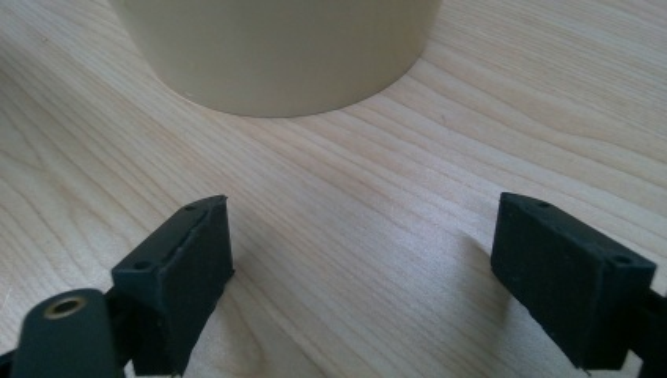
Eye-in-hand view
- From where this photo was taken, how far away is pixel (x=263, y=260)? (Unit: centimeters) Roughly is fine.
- 10 cm, roughly.
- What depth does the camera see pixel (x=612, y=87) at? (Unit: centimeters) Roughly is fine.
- Around 14 cm.
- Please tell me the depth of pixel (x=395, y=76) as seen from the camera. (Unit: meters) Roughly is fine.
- Approximately 0.14 m.
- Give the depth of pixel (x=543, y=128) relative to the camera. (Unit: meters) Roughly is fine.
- Close to 0.13 m.
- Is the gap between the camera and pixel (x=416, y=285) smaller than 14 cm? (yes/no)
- yes
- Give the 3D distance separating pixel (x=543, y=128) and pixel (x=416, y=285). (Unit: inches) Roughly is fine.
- I get 3 in.
